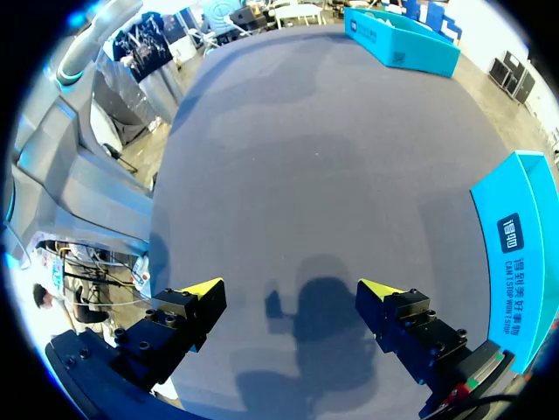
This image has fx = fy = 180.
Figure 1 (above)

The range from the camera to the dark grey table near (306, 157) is 11 inches.
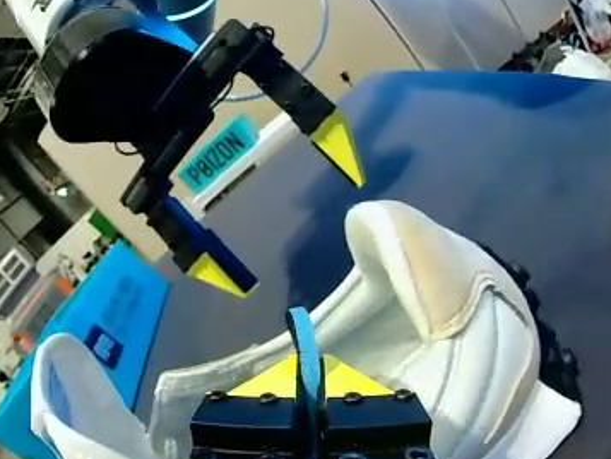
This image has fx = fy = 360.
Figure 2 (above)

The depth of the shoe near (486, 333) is 4 inches.
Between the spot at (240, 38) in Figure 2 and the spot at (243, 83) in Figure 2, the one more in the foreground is the spot at (240, 38) in Figure 2.
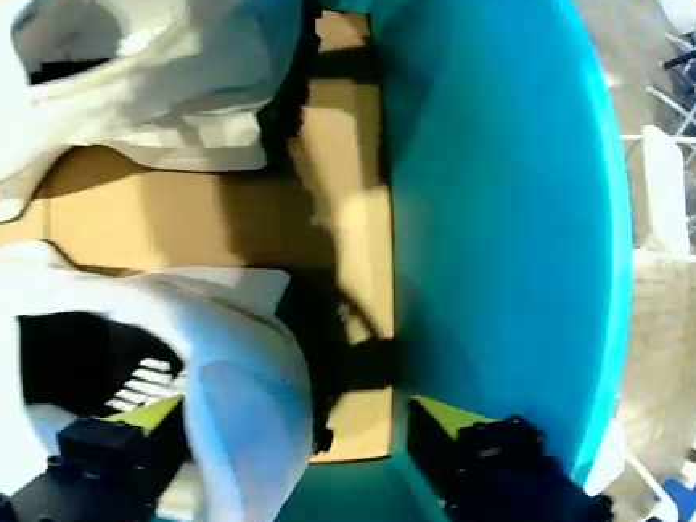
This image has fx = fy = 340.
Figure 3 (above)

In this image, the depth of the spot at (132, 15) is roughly 4 inches.
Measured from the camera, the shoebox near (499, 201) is 3 inches away.
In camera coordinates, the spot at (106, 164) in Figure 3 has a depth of 6 inches.
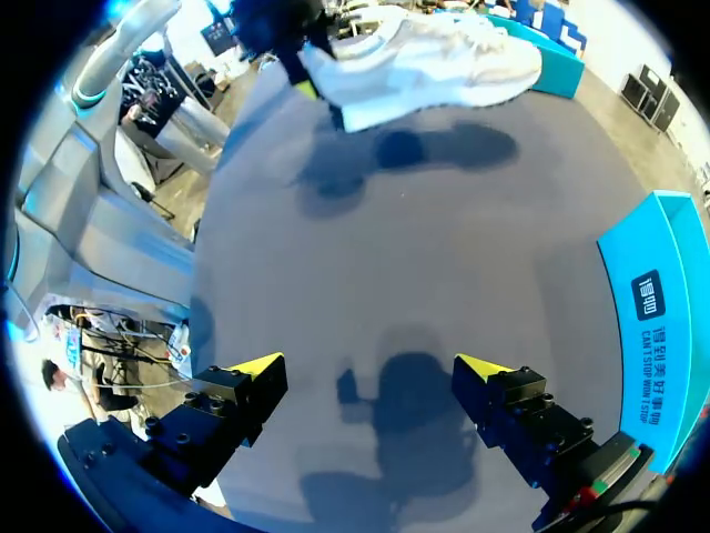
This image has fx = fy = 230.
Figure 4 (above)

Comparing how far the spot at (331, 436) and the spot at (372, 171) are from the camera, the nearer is the spot at (331, 436).
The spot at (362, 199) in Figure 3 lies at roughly 7 inches from the camera.
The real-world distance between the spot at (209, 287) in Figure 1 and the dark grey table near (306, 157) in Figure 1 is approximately 10 inches.
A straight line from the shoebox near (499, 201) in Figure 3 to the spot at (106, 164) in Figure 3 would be 8 inches long.
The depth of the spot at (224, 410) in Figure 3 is 3 inches.
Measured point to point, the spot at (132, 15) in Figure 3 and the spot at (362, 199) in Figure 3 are 6 inches apart.
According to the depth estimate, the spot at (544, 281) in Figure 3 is 3 inches from the camera.
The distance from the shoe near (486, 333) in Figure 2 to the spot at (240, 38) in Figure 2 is 7 inches.
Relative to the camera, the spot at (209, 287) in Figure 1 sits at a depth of 4 inches.
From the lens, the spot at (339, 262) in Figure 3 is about 7 inches away.
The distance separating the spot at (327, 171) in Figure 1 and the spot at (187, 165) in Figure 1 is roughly 11 inches.
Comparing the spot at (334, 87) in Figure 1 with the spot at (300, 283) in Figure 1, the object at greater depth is the spot at (334, 87) in Figure 1.
